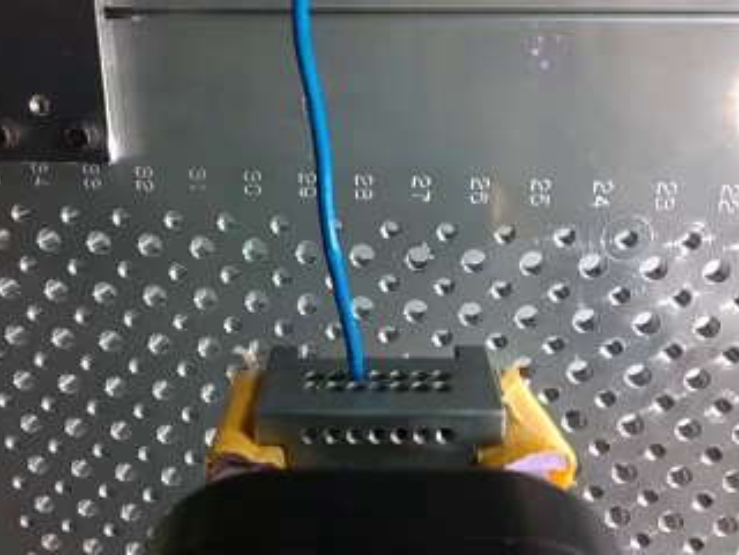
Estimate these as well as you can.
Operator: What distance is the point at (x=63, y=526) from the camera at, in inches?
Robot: Its depth is about 12.1 inches.
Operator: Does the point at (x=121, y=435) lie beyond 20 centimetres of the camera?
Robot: Yes
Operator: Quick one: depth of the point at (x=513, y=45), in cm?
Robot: I'd estimate 22.3 centimetres.
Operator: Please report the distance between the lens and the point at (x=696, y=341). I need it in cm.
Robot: Around 24.4 centimetres.
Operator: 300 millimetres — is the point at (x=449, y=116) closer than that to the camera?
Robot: Yes
